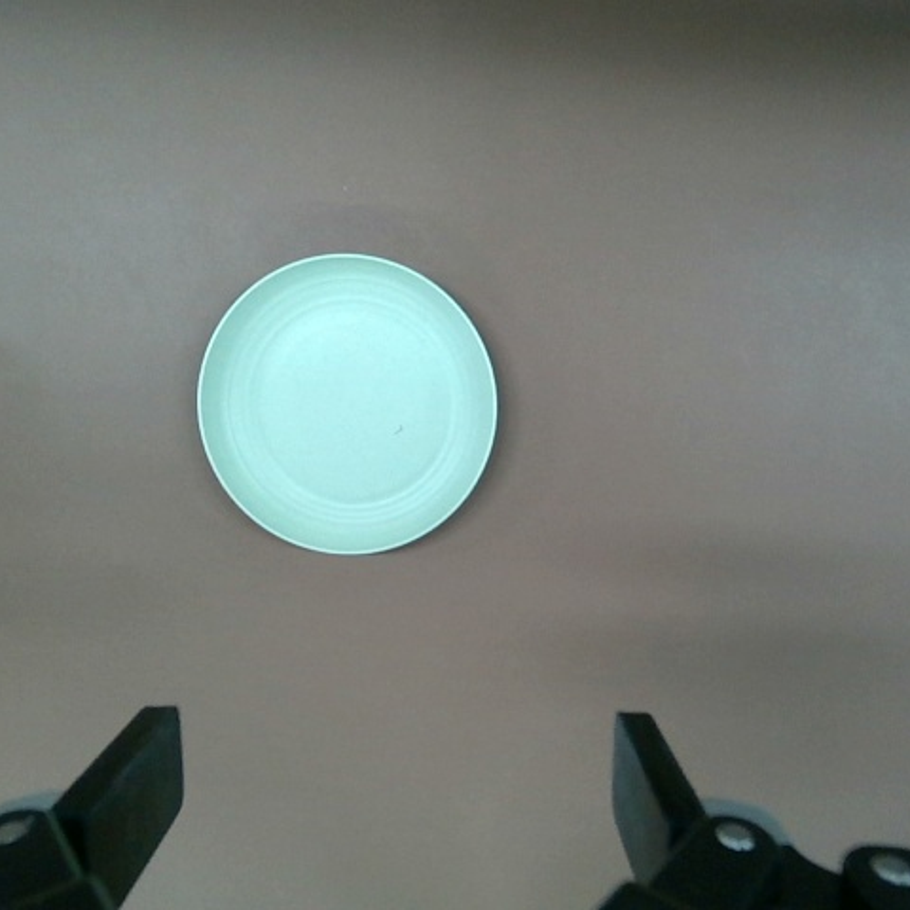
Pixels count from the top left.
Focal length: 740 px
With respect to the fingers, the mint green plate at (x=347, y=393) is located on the left.
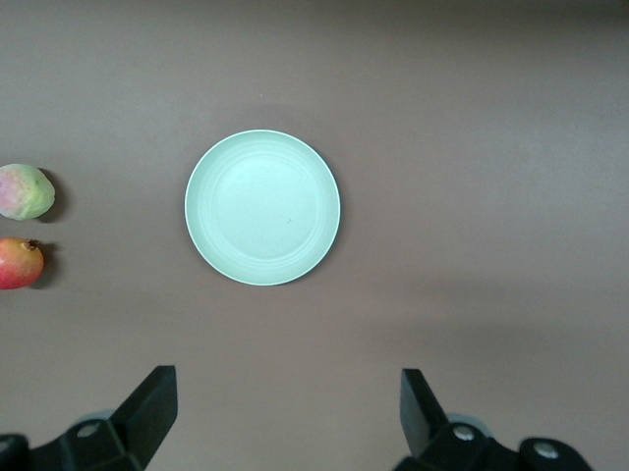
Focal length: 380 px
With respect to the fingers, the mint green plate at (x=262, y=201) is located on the left.
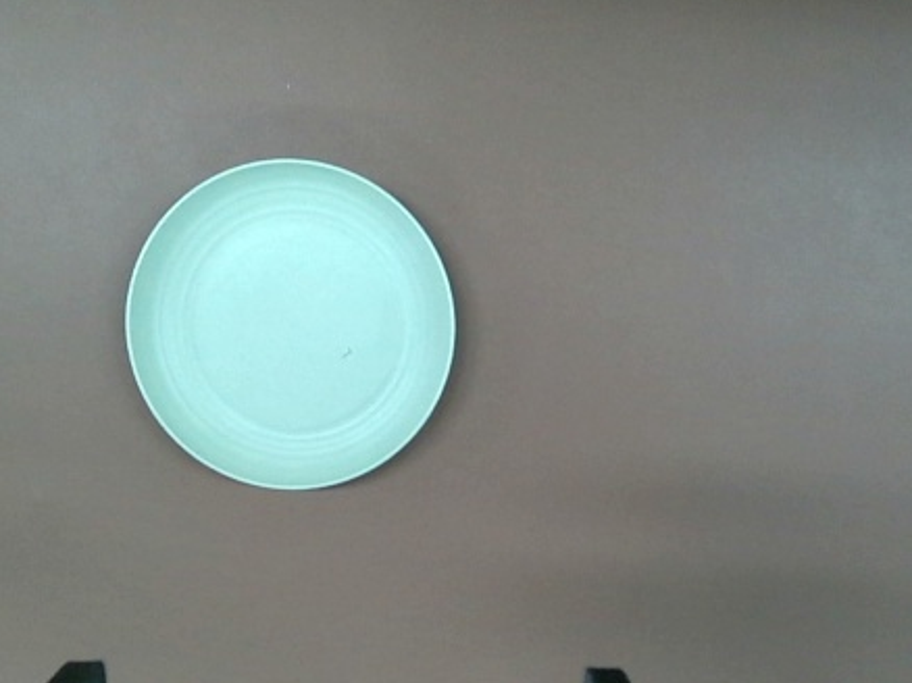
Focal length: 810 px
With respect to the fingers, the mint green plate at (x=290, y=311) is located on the left.
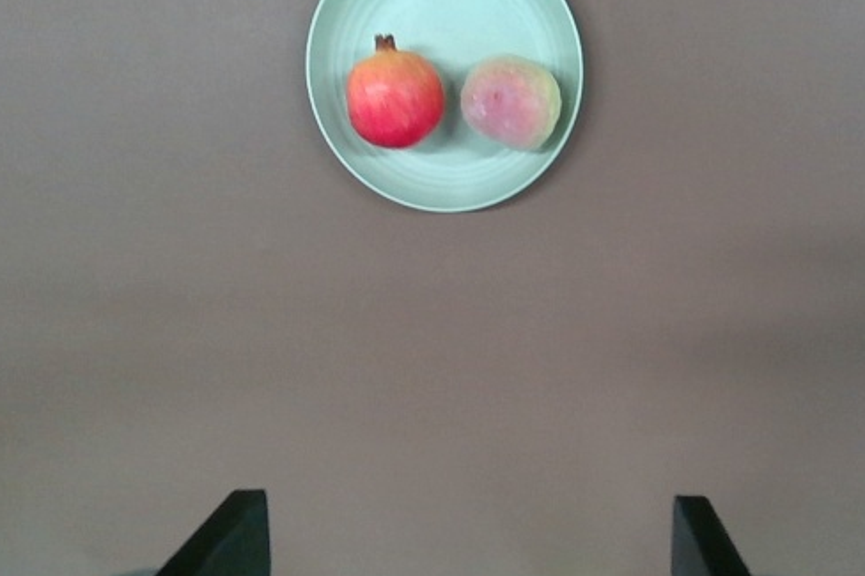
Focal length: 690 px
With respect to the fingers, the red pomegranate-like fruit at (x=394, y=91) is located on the left.
